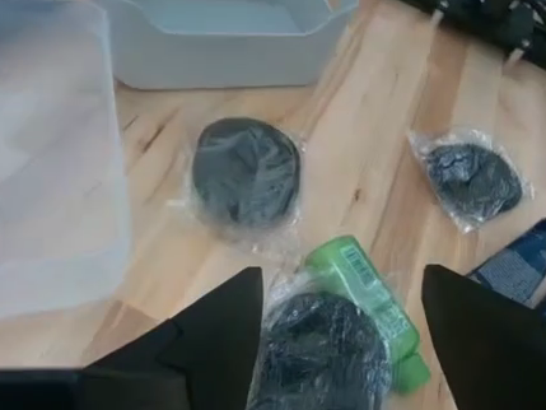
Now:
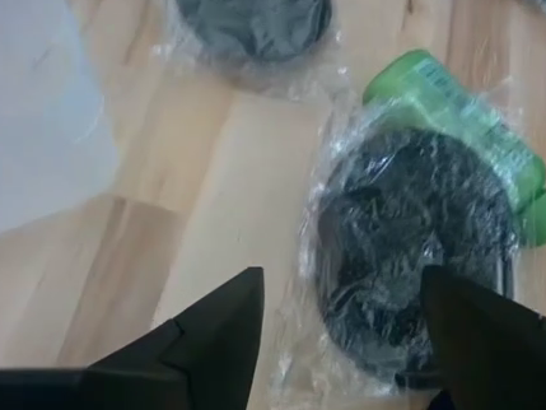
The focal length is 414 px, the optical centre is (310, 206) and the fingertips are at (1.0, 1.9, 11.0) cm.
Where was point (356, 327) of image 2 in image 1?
out of view
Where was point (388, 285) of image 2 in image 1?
[290, 403]
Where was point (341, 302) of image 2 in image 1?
[253, 408]
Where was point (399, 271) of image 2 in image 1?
[297, 394]
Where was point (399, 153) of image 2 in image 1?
[311, 311]
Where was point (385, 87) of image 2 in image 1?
[319, 258]
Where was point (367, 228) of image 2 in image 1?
[279, 359]
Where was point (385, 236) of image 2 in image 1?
[289, 367]
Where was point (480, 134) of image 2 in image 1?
[374, 306]
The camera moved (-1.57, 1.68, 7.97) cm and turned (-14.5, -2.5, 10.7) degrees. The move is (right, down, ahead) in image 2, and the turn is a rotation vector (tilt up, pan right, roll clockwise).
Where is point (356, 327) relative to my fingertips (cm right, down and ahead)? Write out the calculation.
Match in image 1: out of view, so can't triangulate
Depth: about 14.6 cm
Right of the camera = (x - centre x) * depth / focal length = (356 - 310) * 14.6 / 414 = 1.6 cm
Down from the camera = (y - centre y) * depth / focal length = (327 - 206) * 14.6 / 414 = 4.3 cm
From the fingertips = (right, down, depth) - fingertips = (1.6, 4.3, 14.6) - (1.0, 1.9, 11.0) = (0.6, 2.4, 3.6) cm
Would the fingertips close on that exact spot? no
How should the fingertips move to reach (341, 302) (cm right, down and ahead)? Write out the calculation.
Match in image 1: (253, 408)
Lens distortion: small
Corrected for the turn = (253, 408) rotated by (14.5, 2.5, -10.7) degrees = (301, 295)
Shift in x = 301 - 341 = -40 px
Pixels from centre = 301 - 310 = -9 px
Depth = (focal length * move right - pixels from centre * move ahead) / shift = (414 * (-1.57) - (-9) * 7.97) / (-40) = (-649.98 - (-71.73)) / (-40) = -578.25 / (-40) = 14.5 cm
Right of the camera = (x - centre x) * depth / focal length = (341 - 310) * 14.5 / 414 = 1.1 cm
Down from the camera = (y - centre y) * depth / focal length = (302 - 206) * 14.5 / 414 = 3.4 cm
From the fingertips = (right, down, depth) - fingertips = (1.1, 3.4, 14.5) - (1.0, 1.9, 11.0) = (0.1, 1.5, 3.5) cm
Would the fingertips close on that exact spot? no
